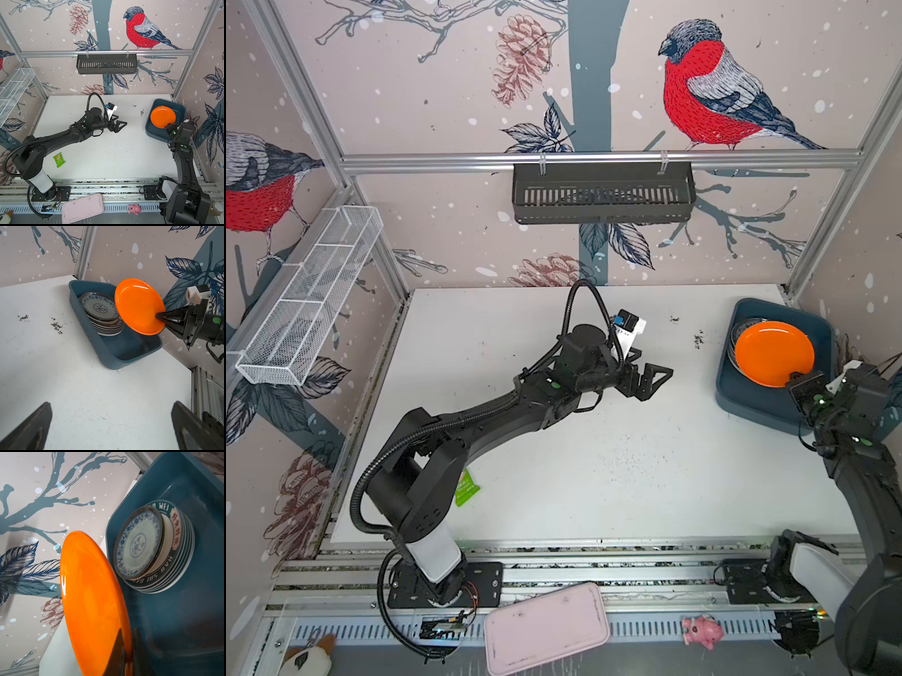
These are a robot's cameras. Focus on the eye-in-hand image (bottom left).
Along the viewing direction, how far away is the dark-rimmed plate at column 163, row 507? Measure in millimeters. About 243 millimeters from the camera.
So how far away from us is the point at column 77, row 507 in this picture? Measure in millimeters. 469 millimeters or so.
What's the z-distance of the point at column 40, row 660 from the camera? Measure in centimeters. I'd say 86.5 centimeters.
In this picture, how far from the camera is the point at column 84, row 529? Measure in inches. It's 20.6 inches away.
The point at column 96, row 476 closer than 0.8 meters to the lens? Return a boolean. true
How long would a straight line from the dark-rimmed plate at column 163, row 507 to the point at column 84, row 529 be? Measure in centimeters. roughly 35.2 centimeters
